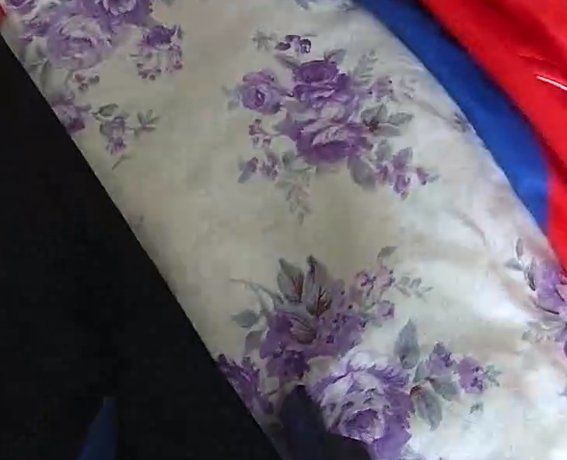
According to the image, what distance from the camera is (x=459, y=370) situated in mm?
95

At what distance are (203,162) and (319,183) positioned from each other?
2.7 cm

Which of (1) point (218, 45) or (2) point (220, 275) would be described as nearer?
(2) point (220, 275)

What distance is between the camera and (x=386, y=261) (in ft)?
0.335

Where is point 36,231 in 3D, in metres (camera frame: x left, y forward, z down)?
(0.059, 0.105, 0.000)

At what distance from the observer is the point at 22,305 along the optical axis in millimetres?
99

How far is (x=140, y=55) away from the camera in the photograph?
122 millimetres

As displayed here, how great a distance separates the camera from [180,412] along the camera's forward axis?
0.301 ft

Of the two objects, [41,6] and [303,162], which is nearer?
[303,162]

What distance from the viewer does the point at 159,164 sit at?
0.109 m

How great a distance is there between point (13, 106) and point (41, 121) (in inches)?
0.47

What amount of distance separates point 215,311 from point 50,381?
0.041 metres

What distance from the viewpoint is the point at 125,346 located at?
0.098 metres

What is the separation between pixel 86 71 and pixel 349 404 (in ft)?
0.355

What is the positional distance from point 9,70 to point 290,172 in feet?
0.296

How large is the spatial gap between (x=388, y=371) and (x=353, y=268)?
0.023 m

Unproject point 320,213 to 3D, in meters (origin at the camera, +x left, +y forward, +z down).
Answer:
(-0.008, 0.106, -0.004)

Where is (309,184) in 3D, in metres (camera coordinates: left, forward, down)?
(-0.006, 0.108, -0.010)

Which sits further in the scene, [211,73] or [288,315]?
[211,73]

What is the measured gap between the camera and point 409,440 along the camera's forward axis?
0.090 metres

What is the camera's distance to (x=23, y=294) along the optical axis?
0.328ft
